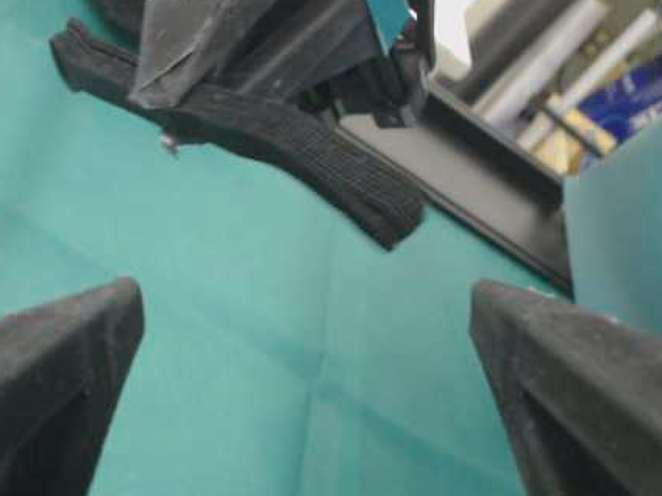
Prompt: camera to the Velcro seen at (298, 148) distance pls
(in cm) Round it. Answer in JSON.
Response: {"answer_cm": 24}

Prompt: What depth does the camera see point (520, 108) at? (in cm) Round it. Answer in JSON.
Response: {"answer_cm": 304}

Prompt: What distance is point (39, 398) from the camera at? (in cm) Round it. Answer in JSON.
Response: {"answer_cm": 11}

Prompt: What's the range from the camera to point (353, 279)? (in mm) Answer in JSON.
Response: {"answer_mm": 623}

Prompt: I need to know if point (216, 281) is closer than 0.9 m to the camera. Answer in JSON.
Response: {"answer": true}

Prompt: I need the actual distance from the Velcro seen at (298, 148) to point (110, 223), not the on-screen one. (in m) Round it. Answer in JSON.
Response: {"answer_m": 0.30}

